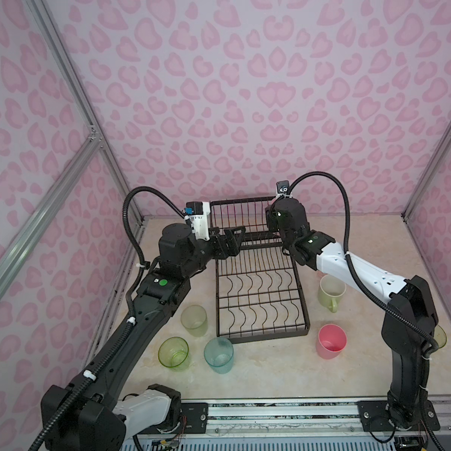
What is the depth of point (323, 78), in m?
0.855
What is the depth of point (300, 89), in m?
0.881
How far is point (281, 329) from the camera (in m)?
0.887
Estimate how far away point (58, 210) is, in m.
0.736
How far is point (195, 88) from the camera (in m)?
0.871
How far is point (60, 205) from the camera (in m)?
0.743
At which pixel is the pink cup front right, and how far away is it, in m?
(332, 339), 0.859 m
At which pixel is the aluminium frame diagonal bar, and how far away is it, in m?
(91, 146), 0.886 m
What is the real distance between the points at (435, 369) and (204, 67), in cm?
111.9
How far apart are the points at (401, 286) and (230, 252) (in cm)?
36.7
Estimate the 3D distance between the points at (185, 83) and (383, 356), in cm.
102.7
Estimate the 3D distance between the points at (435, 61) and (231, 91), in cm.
60.2
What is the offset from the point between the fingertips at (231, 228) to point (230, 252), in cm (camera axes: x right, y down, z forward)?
0.6, 5.9, -7.5
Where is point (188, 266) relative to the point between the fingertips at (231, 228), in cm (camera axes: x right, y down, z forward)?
-7.8, 8.7, -14.5
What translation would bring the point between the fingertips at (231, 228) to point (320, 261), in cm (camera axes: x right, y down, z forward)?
20.8, 7.6, -12.9
